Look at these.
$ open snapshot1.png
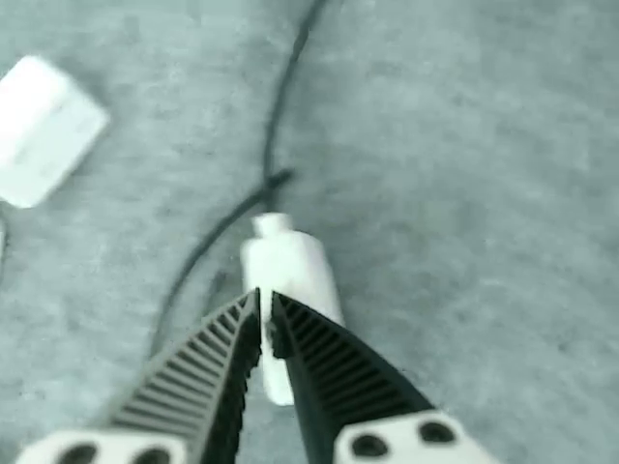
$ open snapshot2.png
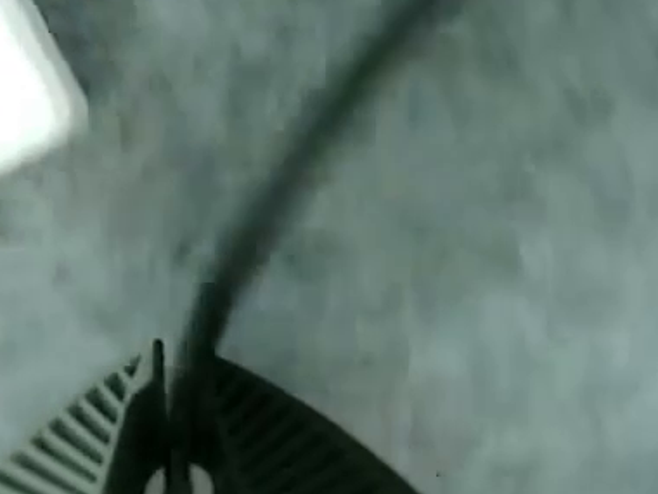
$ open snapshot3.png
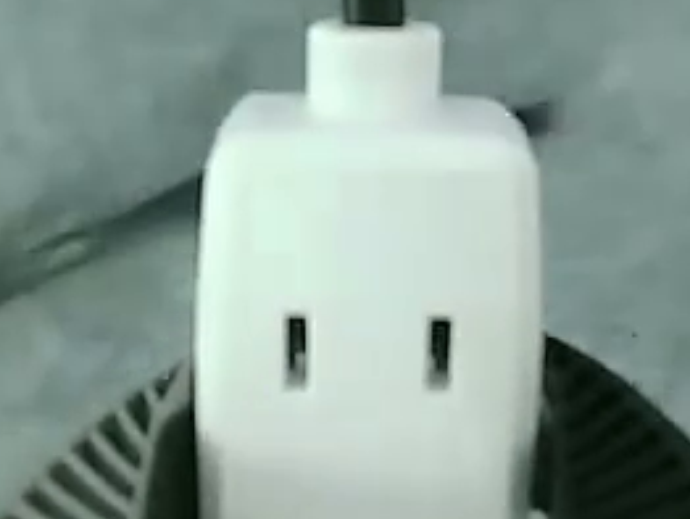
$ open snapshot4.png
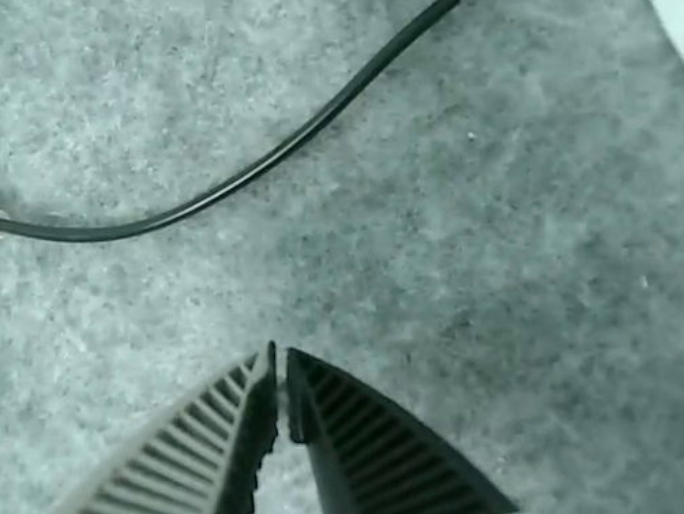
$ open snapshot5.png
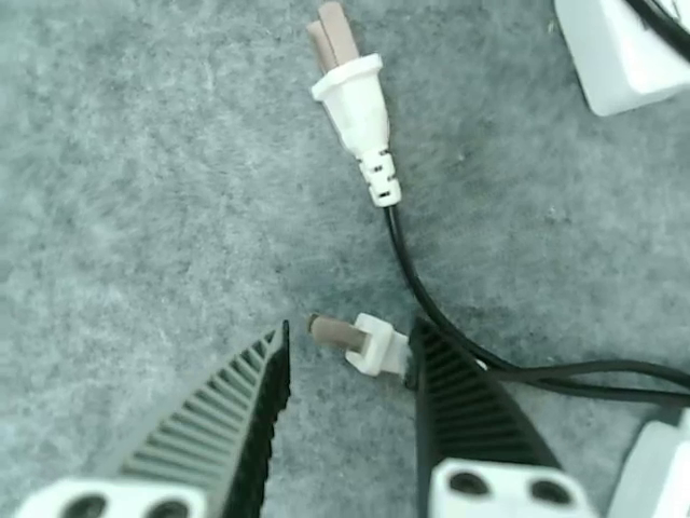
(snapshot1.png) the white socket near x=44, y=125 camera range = 15.1 cm.
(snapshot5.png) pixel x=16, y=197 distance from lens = 11.9 cm.
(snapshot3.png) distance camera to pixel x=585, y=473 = 9.9 cm.
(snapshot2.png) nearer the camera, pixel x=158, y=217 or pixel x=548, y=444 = Pixel x=158, y=217.
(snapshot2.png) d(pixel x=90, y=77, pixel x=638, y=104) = 8.0 cm.
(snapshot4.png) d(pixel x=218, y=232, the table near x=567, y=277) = 7.4 cm.
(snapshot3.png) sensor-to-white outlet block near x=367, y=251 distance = 10.2 cm.
